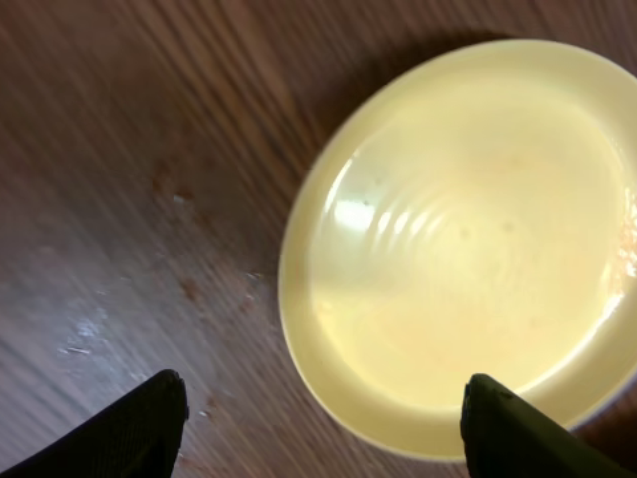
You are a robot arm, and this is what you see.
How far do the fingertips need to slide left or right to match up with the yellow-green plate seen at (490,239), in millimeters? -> Right 78 mm
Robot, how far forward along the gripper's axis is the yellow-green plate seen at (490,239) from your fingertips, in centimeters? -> 11.0 cm
